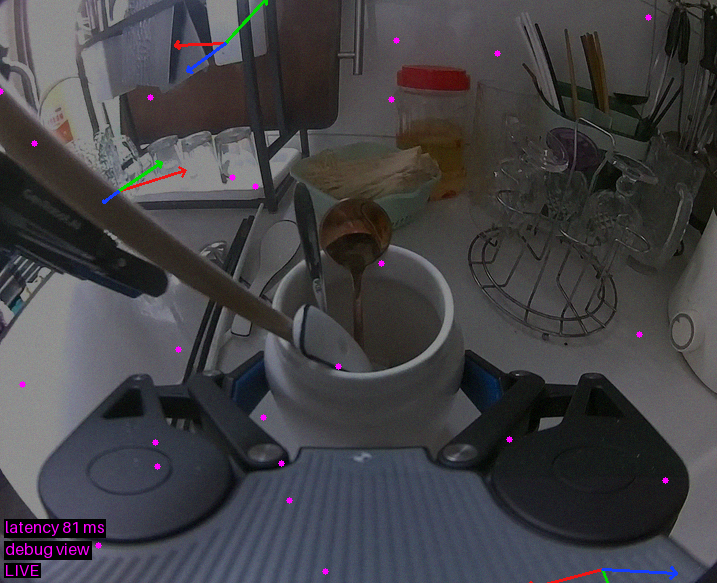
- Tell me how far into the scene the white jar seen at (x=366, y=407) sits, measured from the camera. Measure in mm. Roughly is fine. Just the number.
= 89
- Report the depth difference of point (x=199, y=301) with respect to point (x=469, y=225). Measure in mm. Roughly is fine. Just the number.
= -82
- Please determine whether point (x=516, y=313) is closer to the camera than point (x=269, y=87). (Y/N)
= Y
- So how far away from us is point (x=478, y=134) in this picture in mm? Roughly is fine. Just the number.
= 385
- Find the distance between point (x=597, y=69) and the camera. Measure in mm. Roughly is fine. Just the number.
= 268
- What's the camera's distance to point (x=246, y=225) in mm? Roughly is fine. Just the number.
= 353
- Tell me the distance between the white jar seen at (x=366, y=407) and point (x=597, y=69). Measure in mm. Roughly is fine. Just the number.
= 442
